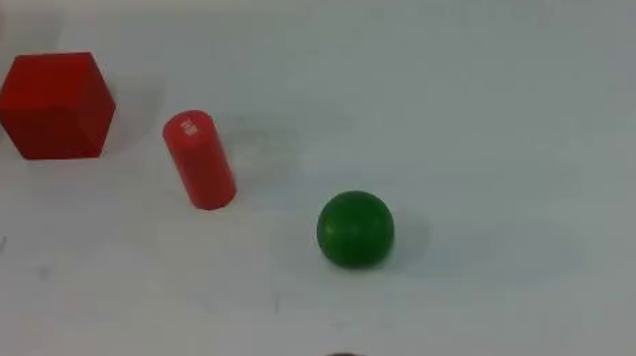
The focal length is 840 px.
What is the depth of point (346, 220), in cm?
45.7
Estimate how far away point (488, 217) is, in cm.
49.7
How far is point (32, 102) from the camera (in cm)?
51.3
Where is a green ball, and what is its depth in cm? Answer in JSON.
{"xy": [354, 228], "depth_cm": 45.6}
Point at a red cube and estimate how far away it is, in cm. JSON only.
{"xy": [55, 105], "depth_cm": 51.0}
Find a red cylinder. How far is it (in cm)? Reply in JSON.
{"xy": [201, 161], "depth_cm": 48.0}
